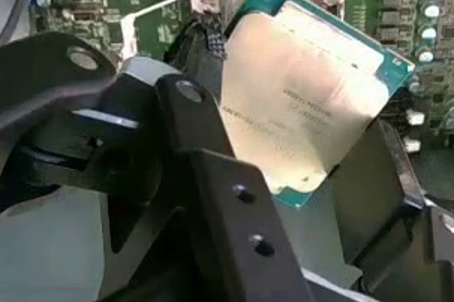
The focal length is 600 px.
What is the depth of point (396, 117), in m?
0.38
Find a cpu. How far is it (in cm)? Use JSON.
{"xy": [300, 94], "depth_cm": 15.3}
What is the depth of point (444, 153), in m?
0.40
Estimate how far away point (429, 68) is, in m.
0.37
